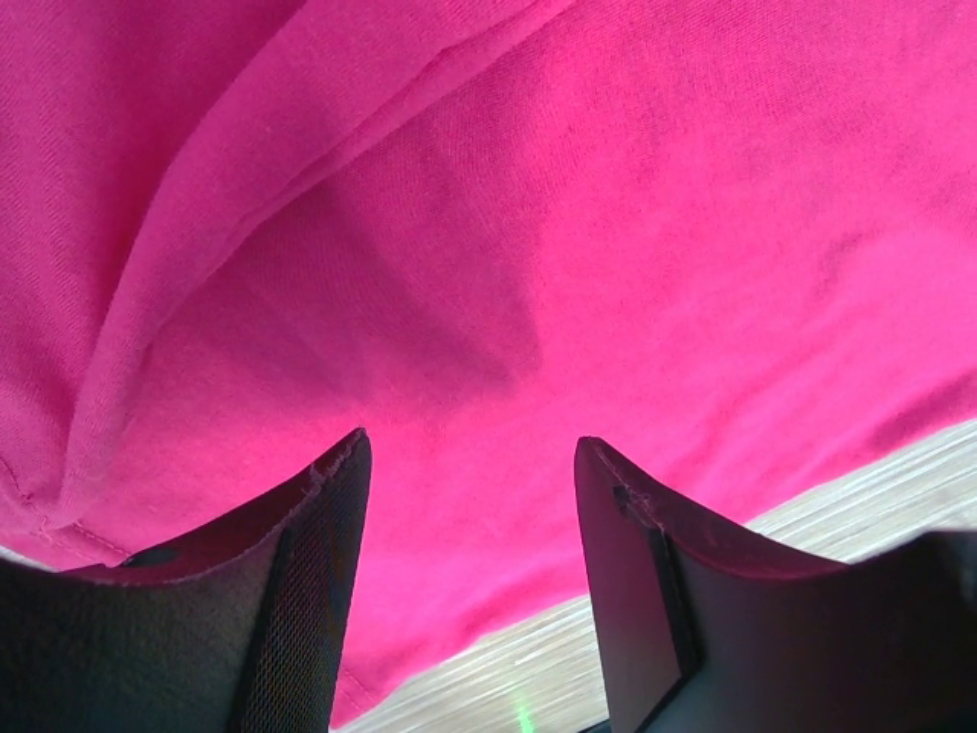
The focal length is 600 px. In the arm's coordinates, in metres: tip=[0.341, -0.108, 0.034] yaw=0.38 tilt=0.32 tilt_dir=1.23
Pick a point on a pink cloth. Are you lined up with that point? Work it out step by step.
Pink cloth: at (486, 232)
Spot straight below the gripper: (460, 392)
Error right in the picture: about 0.006 m
Error up in the picture: about 0.048 m
Picture right, in the arm's axes = (cos(yaw), sin(yaw)) = (cos(0.38), sin(0.38)) = (0.929, 0.371)
Picture up, in the arm's axes = (-sin(yaw), cos(yaw)) = (-0.371, 0.929)
Move = error right * picture right + error up * picture up = 0.006 * (0.929, 0.371) + 0.048 * (-0.371, 0.929) = (-0.012, 0.047) m
New position = tip + move = (0.341, -0.108) + (-0.012, 0.047) = (0.329, -0.061) m
Distance to move = sqrt((-0.012)^2 + 0.047^2) = 0.049 m
Lined up (within 0.02 m)? 0.049 >= 0.02, so no
